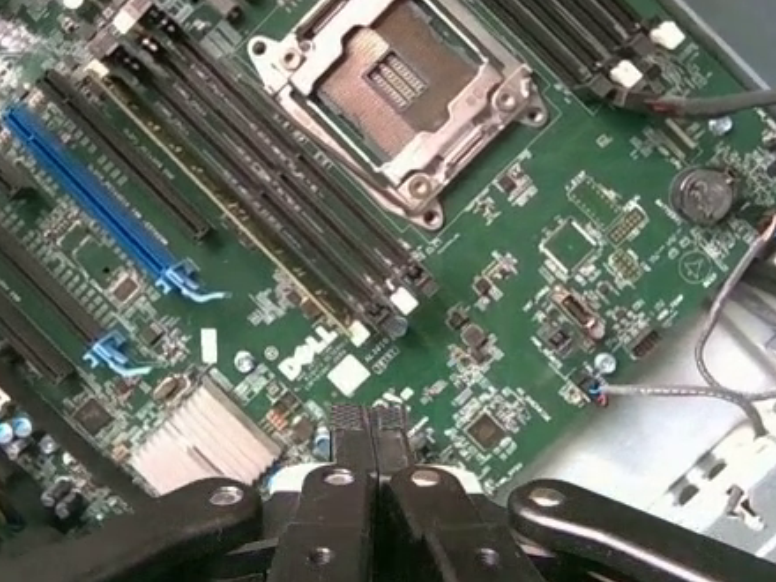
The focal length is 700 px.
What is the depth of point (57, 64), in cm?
27.9
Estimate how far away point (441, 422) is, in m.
0.274
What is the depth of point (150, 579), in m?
0.087
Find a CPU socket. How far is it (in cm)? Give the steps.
Pixel: (390, 73)
Opposite edges: (320, 4), (475, 156)
Apparent size = sqrt((475 - 320)^2 + (156 - 4)^2) = 217 px
Real size ≈ 8.3 cm
Depth = focal length * real size / apparent size = 700 * 8.3 / 217 = 26.8 cm
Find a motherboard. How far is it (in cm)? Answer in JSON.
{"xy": [272, 164], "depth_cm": 26.9}
